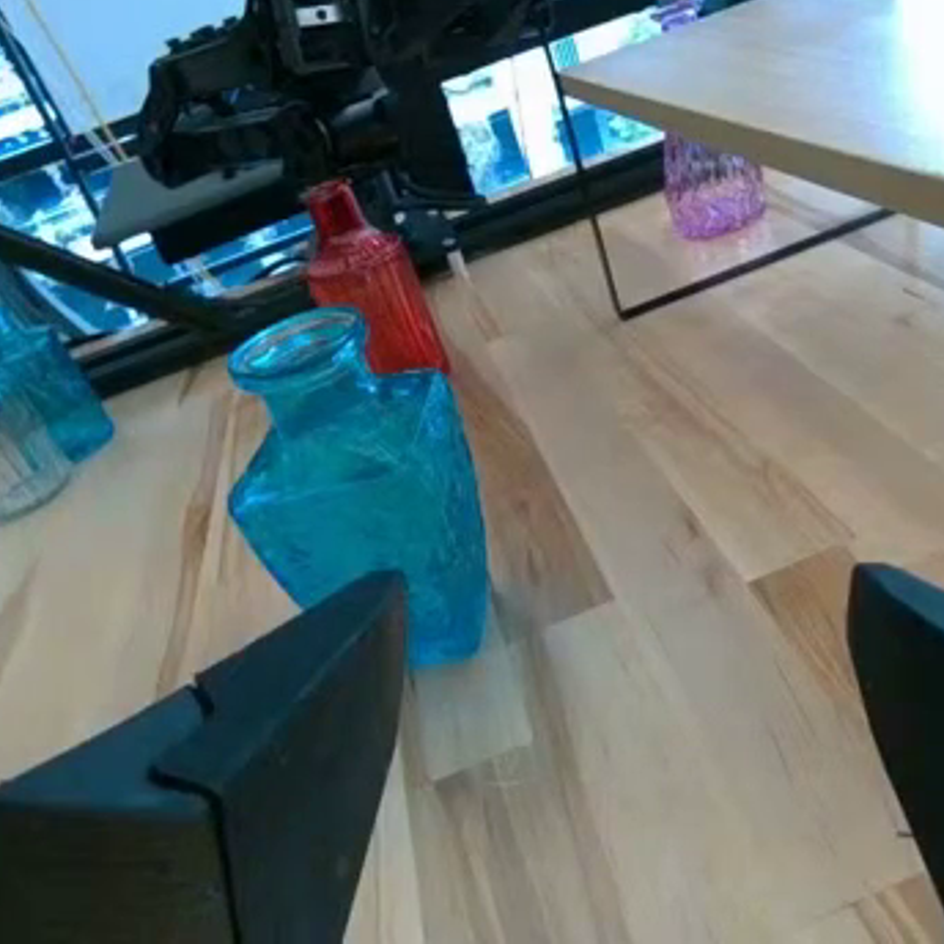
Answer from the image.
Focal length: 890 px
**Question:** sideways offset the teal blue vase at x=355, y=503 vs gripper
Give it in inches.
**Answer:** 2.8 inches to the left

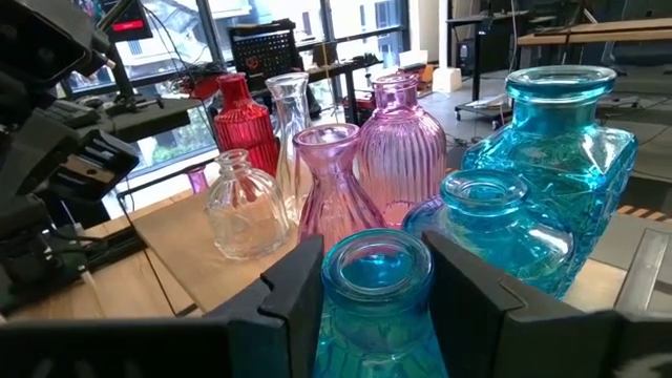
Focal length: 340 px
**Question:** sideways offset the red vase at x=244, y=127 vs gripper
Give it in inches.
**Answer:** 4.5 inches to the left

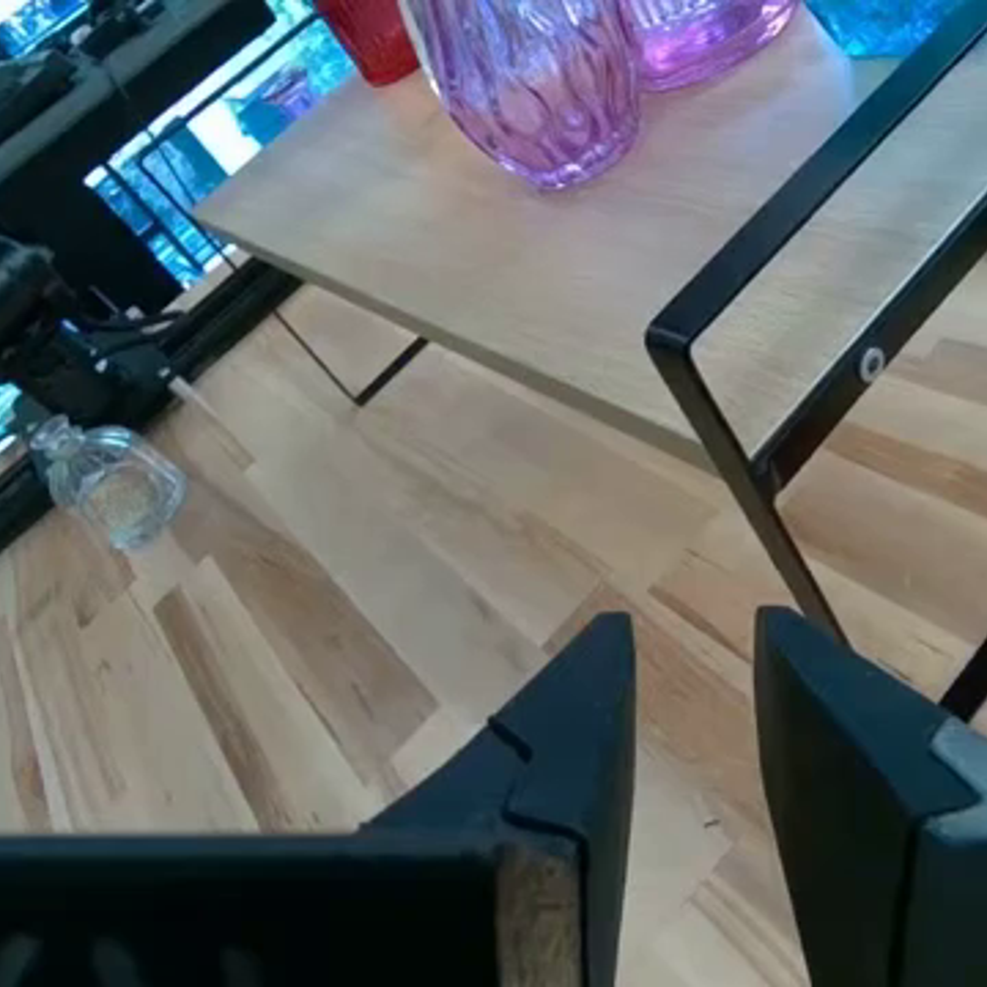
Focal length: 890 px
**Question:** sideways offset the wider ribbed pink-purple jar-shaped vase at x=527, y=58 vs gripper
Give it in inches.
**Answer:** 1.3 inches to the left

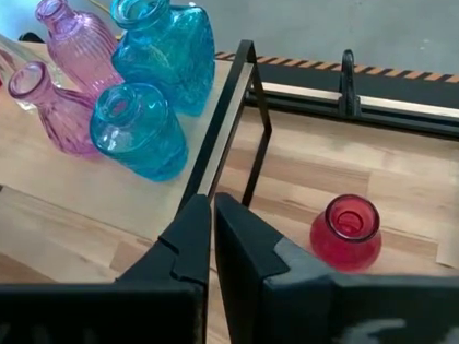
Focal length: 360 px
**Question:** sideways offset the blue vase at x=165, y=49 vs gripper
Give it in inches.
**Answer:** 0.8 inches to the left

